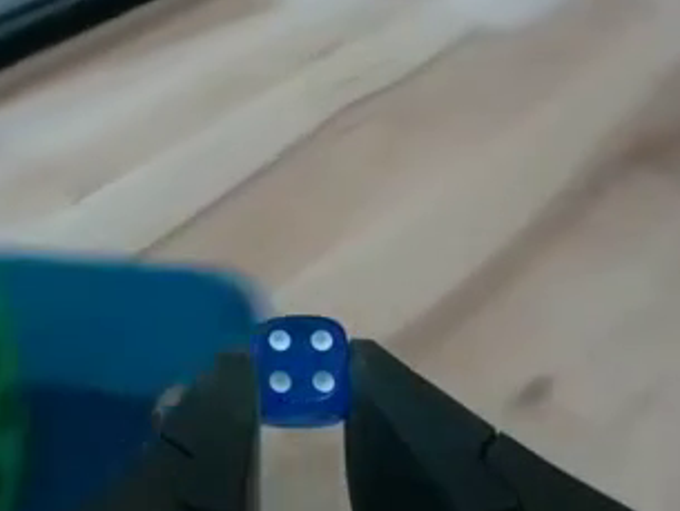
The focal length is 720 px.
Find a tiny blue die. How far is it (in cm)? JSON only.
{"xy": [302, 371], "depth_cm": 10.1}
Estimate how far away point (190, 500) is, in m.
0.061
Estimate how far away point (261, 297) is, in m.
0.283
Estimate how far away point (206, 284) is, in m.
0.209
